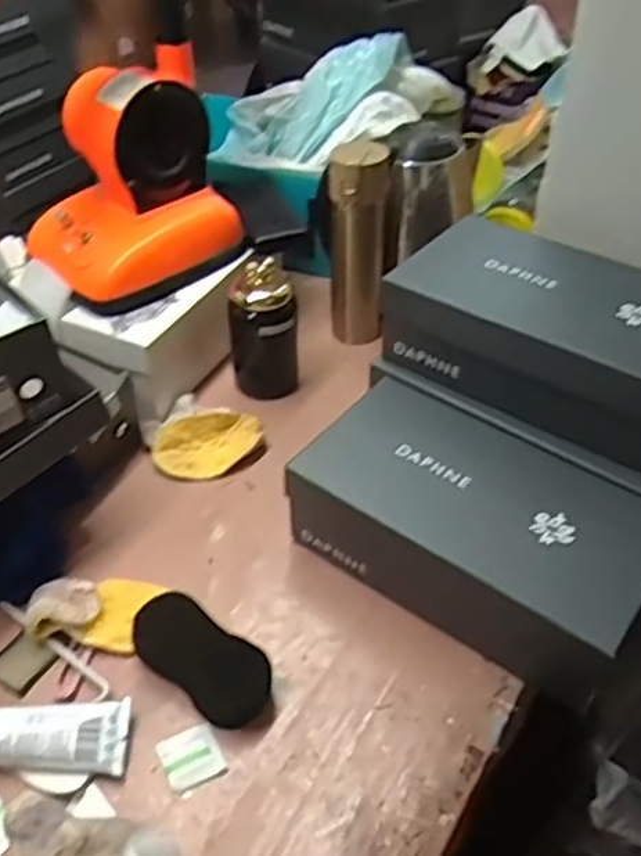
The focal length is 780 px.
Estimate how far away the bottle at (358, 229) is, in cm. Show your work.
Edges: (358, 140), (358, 345)
True span: about 24.4 cm
Apparent span = 345 - 140 = 205 px
Distance = focal length * true span / apparent span = 780 * 24.4 / 205 = 92.8 cm
